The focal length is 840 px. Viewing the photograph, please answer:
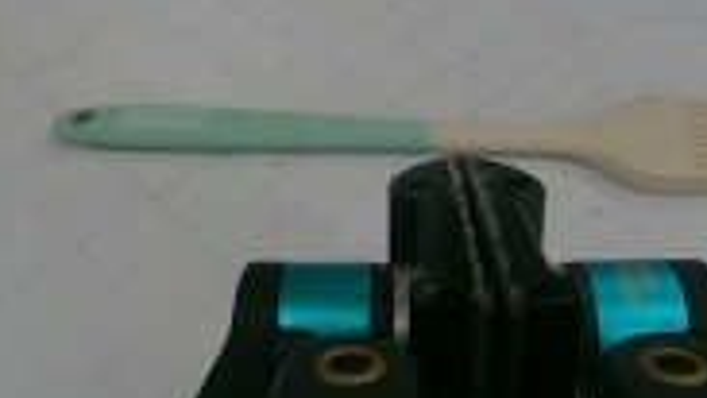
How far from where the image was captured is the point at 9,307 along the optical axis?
20.3cm

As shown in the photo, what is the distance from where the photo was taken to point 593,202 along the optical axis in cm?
21.2

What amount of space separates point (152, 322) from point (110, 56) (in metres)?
0.11

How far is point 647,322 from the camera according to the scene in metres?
0.08

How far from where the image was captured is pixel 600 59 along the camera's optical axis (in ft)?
0.83

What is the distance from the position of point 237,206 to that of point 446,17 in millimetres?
102

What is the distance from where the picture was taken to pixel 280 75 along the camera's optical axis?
0.26m

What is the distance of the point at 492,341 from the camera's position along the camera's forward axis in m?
0.08

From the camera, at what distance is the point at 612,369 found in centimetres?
6.9

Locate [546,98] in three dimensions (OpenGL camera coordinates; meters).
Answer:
(0.056, 0.029, -0.242)

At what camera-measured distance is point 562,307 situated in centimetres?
7.4

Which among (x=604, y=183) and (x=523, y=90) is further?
(x=523, y=90)

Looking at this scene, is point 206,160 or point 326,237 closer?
point 326,237

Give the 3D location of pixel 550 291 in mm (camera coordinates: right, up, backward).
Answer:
(18, -8, -76)

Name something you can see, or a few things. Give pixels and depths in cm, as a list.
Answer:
- brush [430,137]: 23.4 cm

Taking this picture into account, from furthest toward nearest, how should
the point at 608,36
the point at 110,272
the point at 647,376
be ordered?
the point at 608,36 > the point at 110,272 > the point at 647,376

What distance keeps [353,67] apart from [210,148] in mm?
53

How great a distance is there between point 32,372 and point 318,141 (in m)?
0.10
